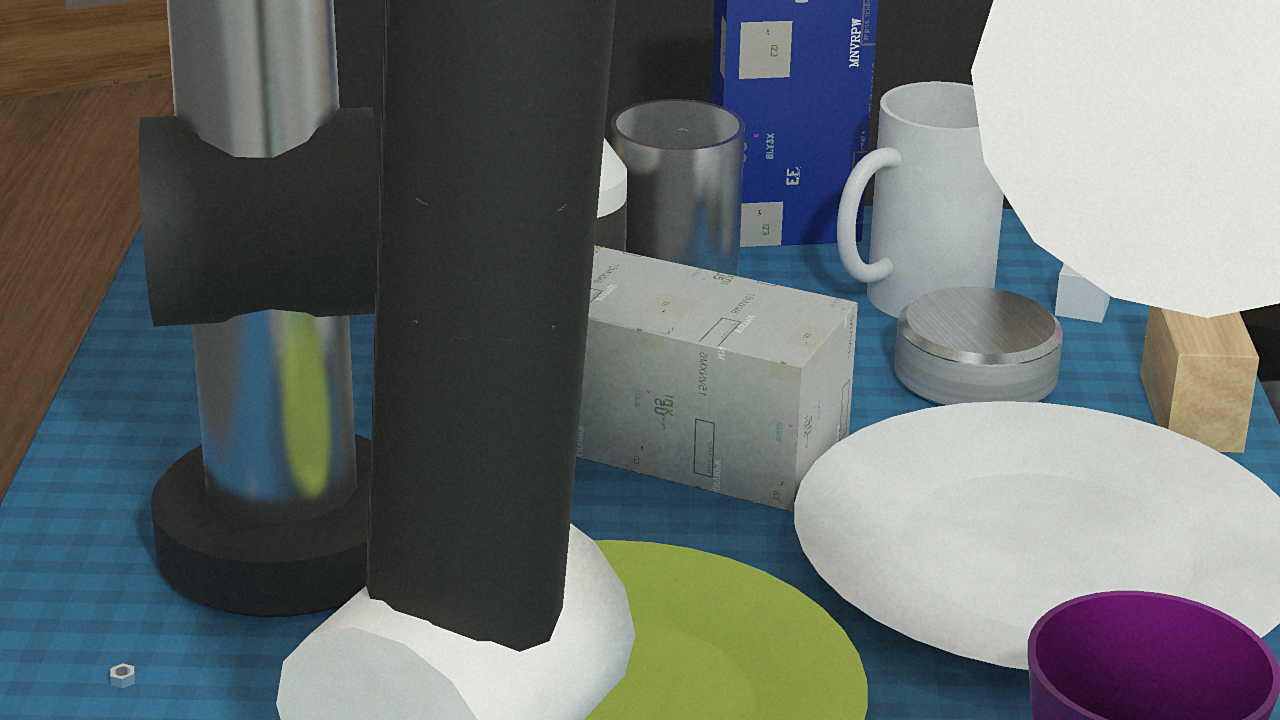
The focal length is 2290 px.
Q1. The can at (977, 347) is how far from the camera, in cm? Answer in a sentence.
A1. By my estimate, the can at (977, 347) is 115.7 cm from the camera.

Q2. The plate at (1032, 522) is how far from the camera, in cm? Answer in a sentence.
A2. By my estimate, the plate at (1032, 522) is 107.0 cm from the camera.

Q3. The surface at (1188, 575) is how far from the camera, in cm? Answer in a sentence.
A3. By my estimate, the surface at (1188, 575) is 103.2 cm from the camera.

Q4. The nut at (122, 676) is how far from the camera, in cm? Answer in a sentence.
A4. By my estimate, the nut at (122, 676) is 94.9 cm from the camera.

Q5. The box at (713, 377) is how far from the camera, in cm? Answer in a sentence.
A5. By my estimate, the box at (713, 377) is 106.7 cm from the camera.

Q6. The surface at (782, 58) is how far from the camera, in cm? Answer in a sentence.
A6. By my estimate, the surface at (782, 58) is 128.6 cm from the camera.

